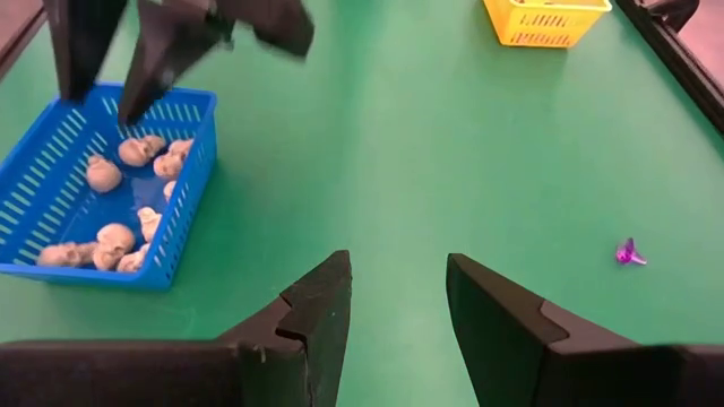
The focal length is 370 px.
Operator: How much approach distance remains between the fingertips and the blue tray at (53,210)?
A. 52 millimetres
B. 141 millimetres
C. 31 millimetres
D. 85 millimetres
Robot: B.
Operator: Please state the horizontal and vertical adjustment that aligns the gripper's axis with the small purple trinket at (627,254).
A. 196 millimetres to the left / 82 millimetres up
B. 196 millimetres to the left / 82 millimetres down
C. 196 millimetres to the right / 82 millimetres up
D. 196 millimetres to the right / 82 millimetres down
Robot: D.
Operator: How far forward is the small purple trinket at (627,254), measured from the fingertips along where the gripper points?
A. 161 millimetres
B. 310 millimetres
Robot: A.
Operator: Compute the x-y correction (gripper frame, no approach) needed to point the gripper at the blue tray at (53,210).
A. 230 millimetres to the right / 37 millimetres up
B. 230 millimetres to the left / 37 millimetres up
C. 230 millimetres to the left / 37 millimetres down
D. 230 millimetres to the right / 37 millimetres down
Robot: C.
